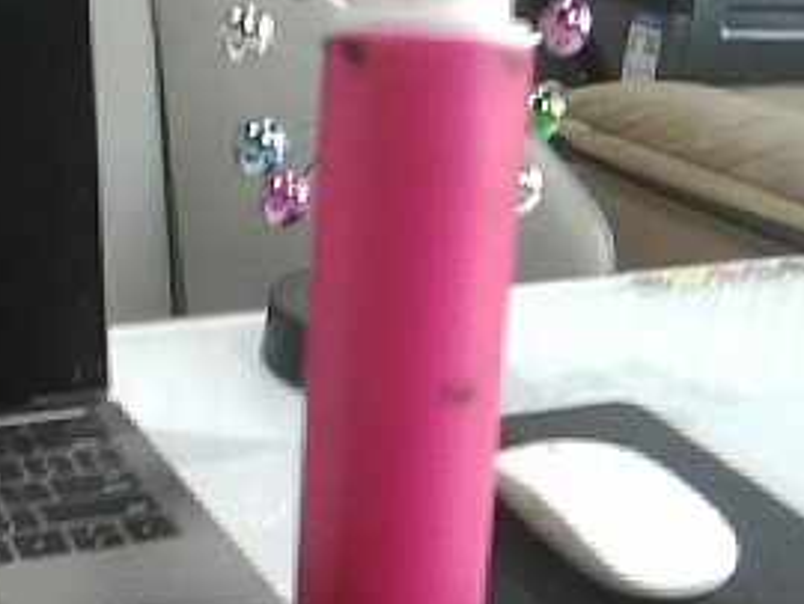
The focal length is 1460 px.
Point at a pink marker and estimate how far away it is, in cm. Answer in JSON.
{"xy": [430, 63], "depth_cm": 9.3}
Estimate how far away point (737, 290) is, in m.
0.83
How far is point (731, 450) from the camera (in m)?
0.63
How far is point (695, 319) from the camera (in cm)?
77.3
